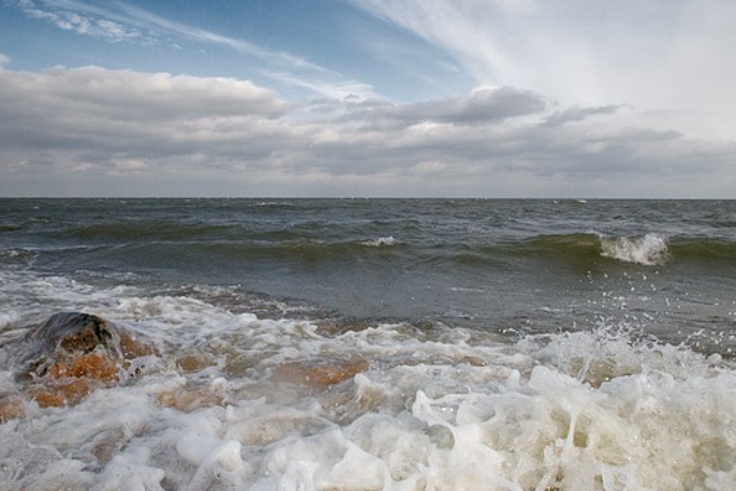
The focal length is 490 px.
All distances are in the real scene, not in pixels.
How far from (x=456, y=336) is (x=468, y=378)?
1.62m

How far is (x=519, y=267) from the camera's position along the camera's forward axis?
1109cm

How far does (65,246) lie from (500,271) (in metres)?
12.5

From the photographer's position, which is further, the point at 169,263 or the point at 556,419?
the point at 169,263

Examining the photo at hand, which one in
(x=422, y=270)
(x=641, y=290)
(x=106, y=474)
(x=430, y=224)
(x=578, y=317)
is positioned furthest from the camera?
(x=430, y=224)

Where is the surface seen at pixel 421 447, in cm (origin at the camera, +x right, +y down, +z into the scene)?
(28, 106, 261)

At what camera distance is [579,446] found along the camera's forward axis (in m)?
2.66

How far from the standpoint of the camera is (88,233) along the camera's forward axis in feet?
57.8

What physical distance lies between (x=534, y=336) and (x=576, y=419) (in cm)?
306

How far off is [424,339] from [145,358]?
286 centimetres

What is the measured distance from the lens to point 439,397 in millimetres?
3408

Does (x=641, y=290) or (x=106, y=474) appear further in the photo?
(x=641, y=290)

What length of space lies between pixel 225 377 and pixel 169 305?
3128 mm

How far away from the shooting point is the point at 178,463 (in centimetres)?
269

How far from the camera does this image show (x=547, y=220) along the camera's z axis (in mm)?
25817

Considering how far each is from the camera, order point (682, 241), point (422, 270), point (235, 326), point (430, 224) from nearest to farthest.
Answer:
point (235, 326), point (422, 270), point (682, 241), point (430, 224)

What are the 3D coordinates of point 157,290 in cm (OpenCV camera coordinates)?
(-353, 76, 803)

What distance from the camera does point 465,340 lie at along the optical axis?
5.40 metres

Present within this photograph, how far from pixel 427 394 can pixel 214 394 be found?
1587mm

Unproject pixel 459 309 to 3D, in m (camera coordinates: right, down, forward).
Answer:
(1.30, 0.92, 7.07)

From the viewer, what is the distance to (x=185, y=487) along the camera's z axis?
2.48 m

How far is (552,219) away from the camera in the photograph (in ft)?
89.1

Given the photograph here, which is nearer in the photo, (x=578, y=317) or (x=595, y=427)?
(x=595, y=427)
